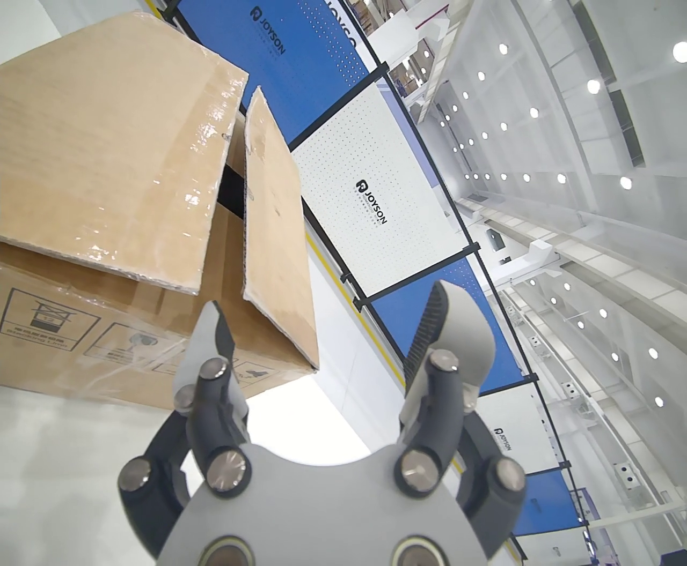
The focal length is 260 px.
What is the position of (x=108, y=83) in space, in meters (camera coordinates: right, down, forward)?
(-0.143, -0.129, 0.148)

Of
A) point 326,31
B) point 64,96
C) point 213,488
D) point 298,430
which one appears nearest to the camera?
point 213,488

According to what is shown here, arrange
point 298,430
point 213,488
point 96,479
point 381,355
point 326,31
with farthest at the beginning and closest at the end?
1. point 381,355
2. point 326,31
3. point 298,430
4. point 96,479
5. point 213,488

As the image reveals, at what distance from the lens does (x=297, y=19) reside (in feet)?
5.680

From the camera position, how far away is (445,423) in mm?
67

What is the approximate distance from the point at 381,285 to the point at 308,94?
1.608 meters

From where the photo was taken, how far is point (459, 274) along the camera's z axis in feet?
7.126

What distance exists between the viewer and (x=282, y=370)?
0.656ft

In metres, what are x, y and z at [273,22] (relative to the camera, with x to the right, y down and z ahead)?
(-0.449, -1.953, 1.763)

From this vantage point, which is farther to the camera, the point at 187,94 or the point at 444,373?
the point at 187,94

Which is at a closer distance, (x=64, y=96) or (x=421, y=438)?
(x=421, y=438)

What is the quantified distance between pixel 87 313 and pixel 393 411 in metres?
2.356

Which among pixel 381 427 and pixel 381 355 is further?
pixel 381 355

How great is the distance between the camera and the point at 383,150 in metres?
1.786

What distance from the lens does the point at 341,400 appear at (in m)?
1.600

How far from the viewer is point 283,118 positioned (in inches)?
77.38

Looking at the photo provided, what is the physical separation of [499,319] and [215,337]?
268.6cm

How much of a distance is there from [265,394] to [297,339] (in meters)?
0.216

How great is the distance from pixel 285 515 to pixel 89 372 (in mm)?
195

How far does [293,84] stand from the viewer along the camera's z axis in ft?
6.182

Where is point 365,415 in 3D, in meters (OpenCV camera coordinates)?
(0.204, 0.884, 1.754)

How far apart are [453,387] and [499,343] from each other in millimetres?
2783

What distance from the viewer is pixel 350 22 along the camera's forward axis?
1.690 meters
